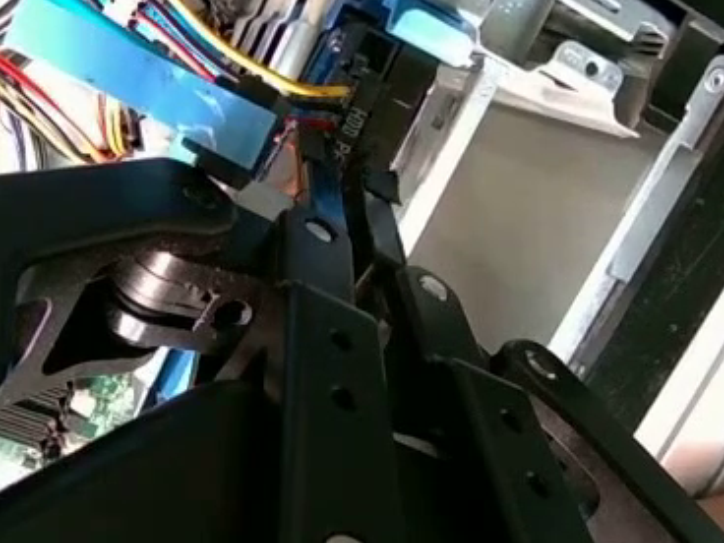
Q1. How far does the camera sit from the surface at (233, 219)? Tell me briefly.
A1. From the lens, the surface at (233, 219) is about 113mm away.

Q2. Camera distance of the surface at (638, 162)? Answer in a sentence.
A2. In this image, the depth of the surface at (638, 162) is roughly 199mm.

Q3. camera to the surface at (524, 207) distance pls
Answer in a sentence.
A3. The estimated depth of the surface at (524, 207) from the camera is 251mm.

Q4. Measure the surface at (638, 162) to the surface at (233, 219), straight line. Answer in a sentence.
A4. Taking depth into account, the surface at (638, 162) and the surface at (233, 219) are 124mm apart.

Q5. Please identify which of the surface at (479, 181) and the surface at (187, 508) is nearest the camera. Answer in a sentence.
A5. Comparing the surface at (479, 181) with the surface at (187, 508), the nearer to the camera is the surface at (187, 508).

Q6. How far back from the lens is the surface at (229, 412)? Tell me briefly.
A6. The surface at (229, 412) appears at a camera distance of 85mm.

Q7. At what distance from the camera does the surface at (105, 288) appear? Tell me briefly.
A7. Measured from the camera, the surface at (105, 288) is 105mm away.

